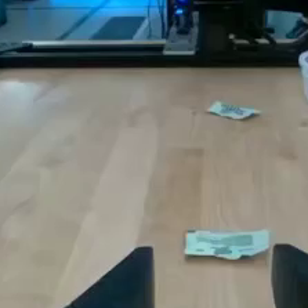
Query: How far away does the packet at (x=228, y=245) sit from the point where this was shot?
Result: Roughly 32.1 cm from the viewpoint.
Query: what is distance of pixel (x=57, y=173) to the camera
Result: 43.0 cm, roughly.
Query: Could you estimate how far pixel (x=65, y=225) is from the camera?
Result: Its depth is about 35.3 cm.
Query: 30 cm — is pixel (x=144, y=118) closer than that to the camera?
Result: no
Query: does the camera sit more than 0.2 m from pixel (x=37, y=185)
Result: yes
